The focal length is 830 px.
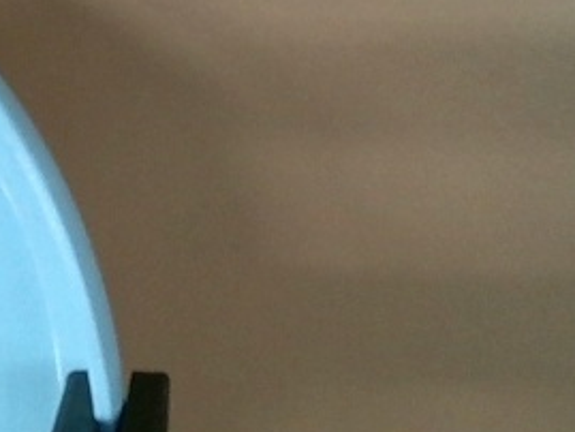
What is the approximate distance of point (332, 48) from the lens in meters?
0.242

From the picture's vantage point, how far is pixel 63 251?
0.476 ft

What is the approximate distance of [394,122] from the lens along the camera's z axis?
251mm

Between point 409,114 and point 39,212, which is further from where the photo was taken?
point 409,114

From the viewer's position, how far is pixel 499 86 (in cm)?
25.0

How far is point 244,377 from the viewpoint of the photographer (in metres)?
0.271

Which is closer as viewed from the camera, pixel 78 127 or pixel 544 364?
pixel 78 127

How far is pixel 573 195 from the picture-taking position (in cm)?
26.2

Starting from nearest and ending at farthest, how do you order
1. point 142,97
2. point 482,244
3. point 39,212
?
point 39,212 → point 142,97 → point 482,244

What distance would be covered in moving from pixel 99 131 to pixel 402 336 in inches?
4.50

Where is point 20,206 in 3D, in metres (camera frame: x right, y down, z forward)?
(-0.052, -0.002, 0.155)

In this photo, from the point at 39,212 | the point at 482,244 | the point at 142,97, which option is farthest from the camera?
the point at 482,244

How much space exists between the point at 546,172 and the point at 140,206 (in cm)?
12.2

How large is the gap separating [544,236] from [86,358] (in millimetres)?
160

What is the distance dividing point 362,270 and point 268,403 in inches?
2.10

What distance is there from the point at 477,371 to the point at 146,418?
0.160m

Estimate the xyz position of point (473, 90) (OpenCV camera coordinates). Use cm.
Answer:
(5.4, -3.7, 25.0)

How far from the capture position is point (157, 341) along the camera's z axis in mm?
265

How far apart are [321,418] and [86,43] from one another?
0.141 m

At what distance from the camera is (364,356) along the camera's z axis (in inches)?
10.73

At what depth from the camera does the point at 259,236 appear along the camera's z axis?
10.15 inches

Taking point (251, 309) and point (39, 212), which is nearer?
point (39, 212)

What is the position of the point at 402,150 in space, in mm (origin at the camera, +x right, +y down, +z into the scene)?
(34, -20, 254)
